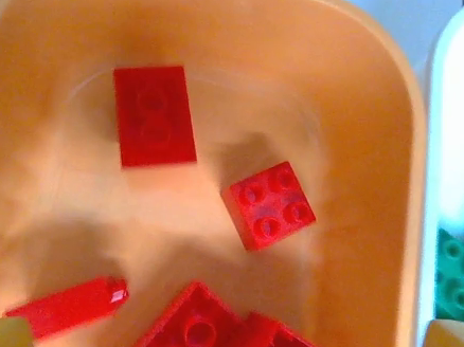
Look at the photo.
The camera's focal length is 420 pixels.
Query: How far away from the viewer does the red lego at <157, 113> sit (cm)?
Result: It's about 18.4 cm away.
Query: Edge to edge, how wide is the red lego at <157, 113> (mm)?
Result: It measures about 32 mm.
